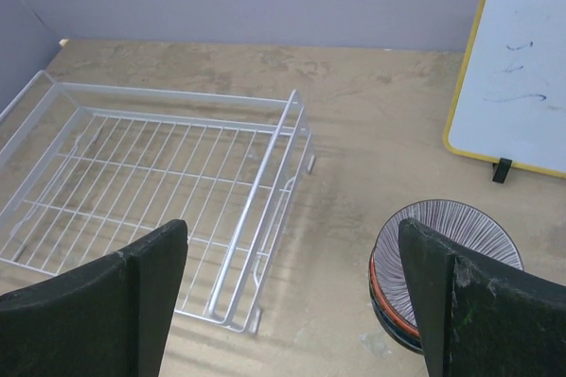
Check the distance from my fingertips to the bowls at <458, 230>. The gap is 22.9 cm.
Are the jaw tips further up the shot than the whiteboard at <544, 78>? No.
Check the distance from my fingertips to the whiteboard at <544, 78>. The gap is 38.9 cm.
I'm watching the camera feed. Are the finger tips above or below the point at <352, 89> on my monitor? In the picture, the finger tips are below the point at <352, 89>.
